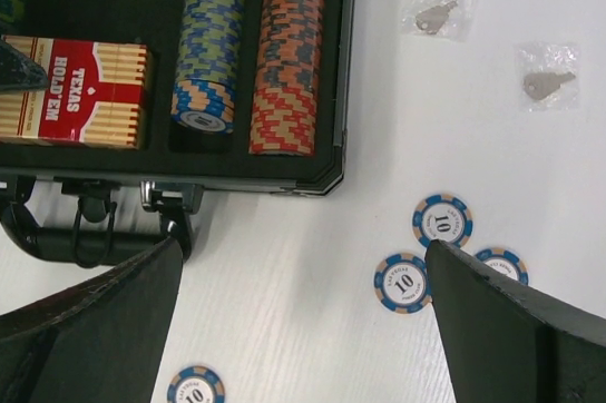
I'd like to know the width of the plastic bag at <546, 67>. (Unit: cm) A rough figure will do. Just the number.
4
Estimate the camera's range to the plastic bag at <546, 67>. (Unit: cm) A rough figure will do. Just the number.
31
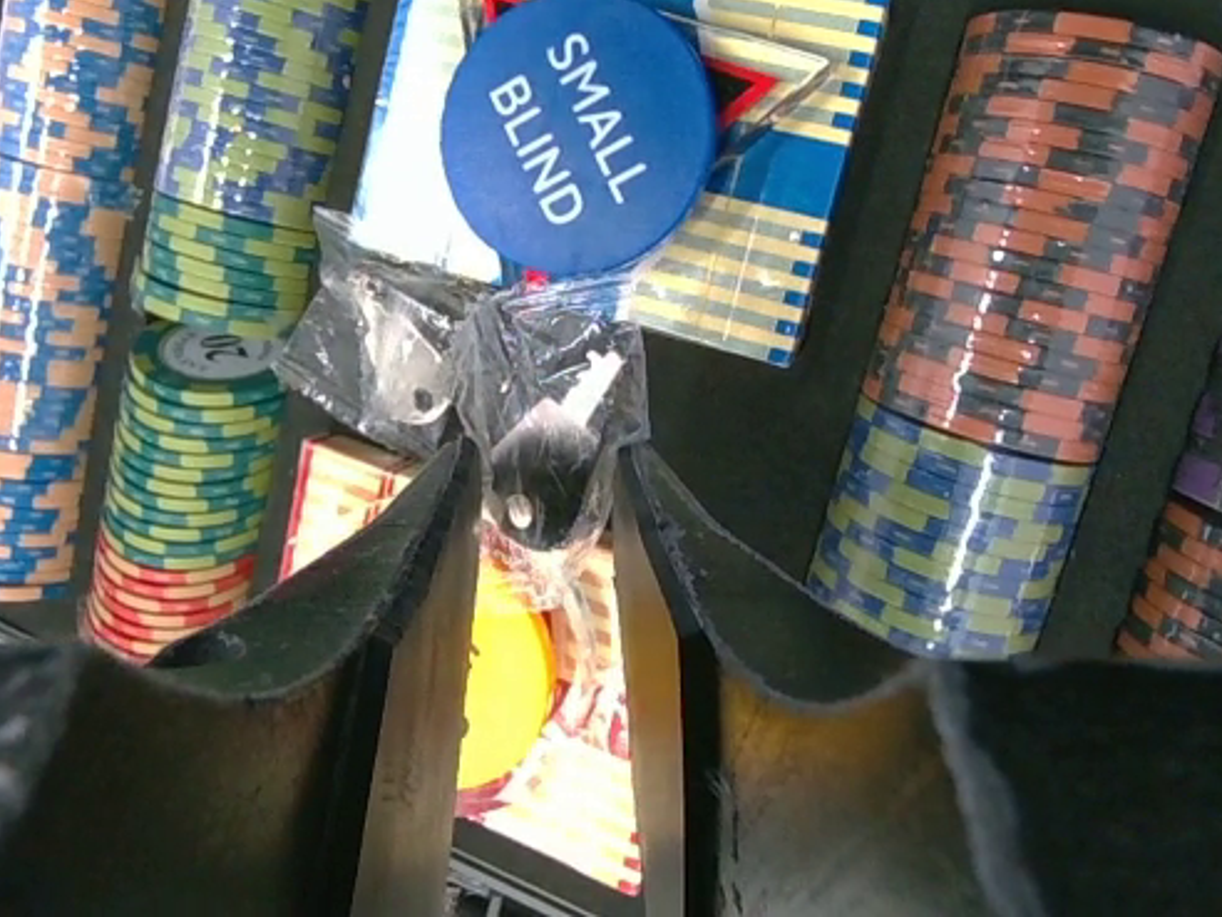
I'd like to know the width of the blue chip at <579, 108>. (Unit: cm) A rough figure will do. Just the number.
5
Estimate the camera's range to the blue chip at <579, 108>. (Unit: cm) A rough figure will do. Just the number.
16
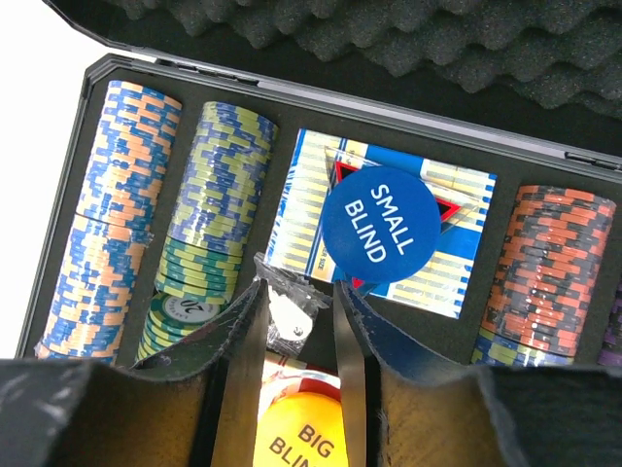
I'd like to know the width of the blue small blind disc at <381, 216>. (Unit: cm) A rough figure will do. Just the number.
5
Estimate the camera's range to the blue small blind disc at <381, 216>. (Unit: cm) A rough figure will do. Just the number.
16
